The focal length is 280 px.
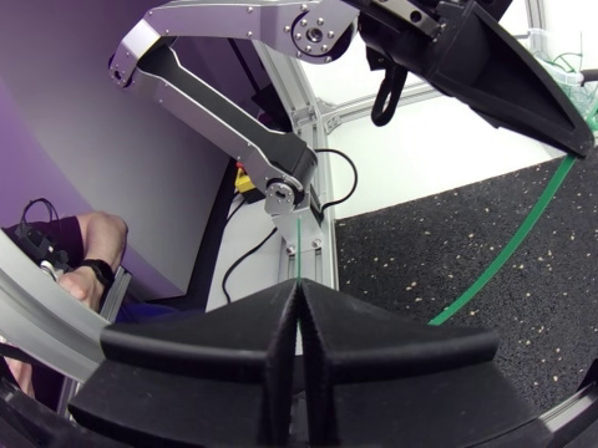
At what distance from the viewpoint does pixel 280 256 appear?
1.356 ft

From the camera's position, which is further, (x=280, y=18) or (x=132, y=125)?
(x=132, y=125)

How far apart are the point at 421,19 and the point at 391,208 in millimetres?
345

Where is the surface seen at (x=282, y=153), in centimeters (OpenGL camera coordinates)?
(-2.0, 8.3, -32.6)

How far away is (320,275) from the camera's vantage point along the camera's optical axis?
37.1 centimetres

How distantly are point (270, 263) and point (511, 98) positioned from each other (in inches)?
16.37

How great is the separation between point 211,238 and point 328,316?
1.874 meters

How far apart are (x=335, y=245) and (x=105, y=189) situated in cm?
125.5

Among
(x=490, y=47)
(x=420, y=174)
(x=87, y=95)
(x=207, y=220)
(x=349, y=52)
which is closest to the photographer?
(x=490, y=47)

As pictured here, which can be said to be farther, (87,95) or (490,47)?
(87,95)

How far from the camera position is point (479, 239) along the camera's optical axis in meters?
0.323

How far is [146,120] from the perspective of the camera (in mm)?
1484

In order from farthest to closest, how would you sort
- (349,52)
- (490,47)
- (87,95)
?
(87,95) → (349,52) → (490,47)

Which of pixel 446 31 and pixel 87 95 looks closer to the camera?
pixel 446 31

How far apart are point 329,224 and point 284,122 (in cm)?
47.5

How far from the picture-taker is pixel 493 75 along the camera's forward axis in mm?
96

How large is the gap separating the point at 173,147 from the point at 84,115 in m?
0.708

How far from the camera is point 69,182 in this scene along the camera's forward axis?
951 millimetres

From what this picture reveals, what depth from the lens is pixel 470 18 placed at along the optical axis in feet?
0.276

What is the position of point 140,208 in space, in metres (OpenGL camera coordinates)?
(-0.855, 0.075, -1.355)

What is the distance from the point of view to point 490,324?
0.819 ft

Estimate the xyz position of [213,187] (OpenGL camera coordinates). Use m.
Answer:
(-0.646, 0.274, -2.065)

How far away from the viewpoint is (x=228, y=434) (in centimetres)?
3.0
